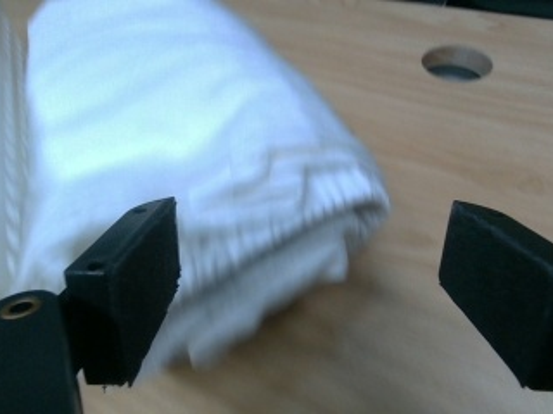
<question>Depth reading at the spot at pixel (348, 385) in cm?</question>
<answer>15.4 centimeters</answer>
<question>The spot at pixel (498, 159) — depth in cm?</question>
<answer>22.2 centimeters</answer>
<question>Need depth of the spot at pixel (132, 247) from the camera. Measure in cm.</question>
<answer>7.4 centimeters</answer>
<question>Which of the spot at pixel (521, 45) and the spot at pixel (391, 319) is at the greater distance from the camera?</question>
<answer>the spot at pixel (521, 45)</answer>
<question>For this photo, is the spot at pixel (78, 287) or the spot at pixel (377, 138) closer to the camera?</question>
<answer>the spot at pixel (78, 287)</answer>
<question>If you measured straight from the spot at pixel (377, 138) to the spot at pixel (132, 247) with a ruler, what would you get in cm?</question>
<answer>20.0 centimeters</answer>
